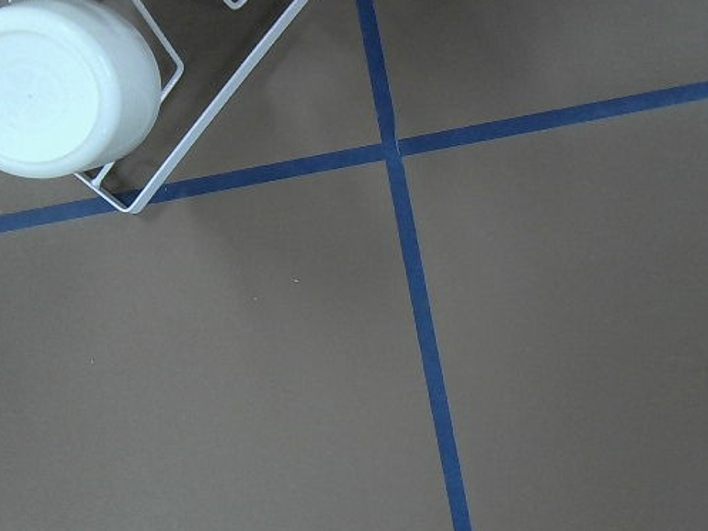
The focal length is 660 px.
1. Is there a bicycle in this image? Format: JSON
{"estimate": false}
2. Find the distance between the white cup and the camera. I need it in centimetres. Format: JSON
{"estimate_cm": 22.5}
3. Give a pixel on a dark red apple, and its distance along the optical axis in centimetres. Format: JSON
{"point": null, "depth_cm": null}
